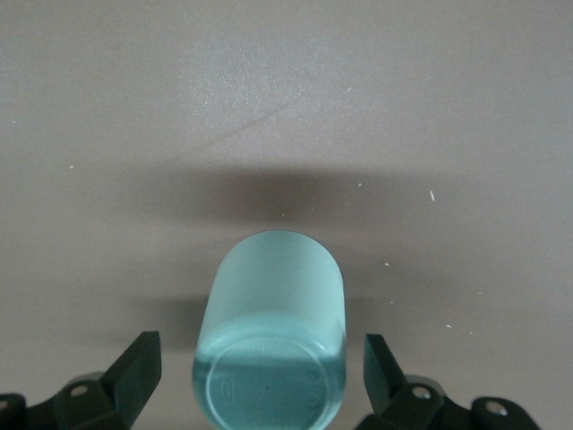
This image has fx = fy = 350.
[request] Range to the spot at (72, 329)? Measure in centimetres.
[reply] 20.6 centimetres
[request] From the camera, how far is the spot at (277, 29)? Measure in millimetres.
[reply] 171 millimetres
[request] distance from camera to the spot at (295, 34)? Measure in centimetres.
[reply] 17.1 centimetres
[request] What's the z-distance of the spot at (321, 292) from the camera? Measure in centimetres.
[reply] 14.8 centimetres
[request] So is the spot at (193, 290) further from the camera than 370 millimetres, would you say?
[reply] nope
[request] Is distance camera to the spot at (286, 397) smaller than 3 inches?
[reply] nope
